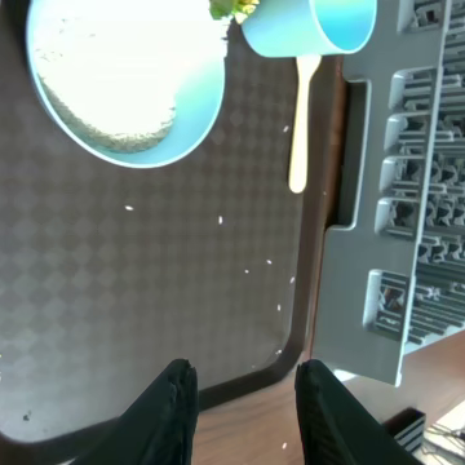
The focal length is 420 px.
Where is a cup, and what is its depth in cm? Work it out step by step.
Pixel: (293, 27)
Edge pixels: (243, 29), (372, 29)
Size in pixels = 372 − 243 = 129 px
True size ≈ 9.7 cm
Depth = focal length × true size / size in pixels = 420 × 9.7 / 129 = 31.6 cm
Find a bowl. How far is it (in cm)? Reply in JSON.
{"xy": [198, 101], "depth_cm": 28.2}
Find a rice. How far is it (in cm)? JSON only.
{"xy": [118, 49], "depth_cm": 26.4}
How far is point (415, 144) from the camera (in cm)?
38.6
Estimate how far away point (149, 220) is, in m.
0.306
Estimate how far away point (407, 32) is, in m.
0.381
